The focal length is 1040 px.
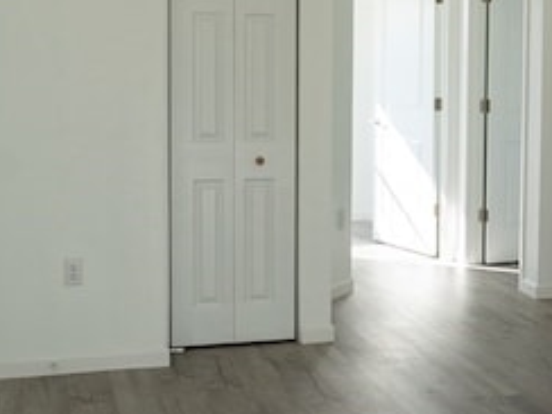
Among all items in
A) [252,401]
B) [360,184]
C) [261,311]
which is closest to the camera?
[252,401]

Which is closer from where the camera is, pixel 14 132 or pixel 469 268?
pixel 14 132

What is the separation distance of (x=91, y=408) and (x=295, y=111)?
1714 millimetres

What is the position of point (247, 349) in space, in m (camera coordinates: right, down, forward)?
(-0.13, 0.69, 5.21)

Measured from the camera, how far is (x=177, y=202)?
5.14 meters

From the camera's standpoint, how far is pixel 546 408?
4.19 meters

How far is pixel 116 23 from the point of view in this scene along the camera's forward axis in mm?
4727

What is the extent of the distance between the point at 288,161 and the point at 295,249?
0.44 m

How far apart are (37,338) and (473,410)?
6.43 feet

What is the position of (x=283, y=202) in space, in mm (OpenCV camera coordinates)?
(44, -24, 5223)

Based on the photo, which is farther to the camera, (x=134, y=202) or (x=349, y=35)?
(x=349, y=35)

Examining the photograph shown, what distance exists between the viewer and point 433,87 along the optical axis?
756cm

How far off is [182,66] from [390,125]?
3612mm

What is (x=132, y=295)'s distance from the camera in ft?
16.1

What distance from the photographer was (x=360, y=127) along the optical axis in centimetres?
929

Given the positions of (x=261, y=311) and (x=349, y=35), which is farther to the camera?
(x=349, y=35)

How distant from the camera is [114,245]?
486cm

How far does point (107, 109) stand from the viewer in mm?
4766

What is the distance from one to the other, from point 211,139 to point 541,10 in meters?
2.19

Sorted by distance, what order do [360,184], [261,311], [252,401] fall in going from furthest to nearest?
[360,184] > [261,311] > [252,401]

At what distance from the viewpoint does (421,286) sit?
6643mm

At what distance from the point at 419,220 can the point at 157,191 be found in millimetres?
3362

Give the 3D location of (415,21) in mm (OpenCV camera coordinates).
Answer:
(1046, -1399, 7761)
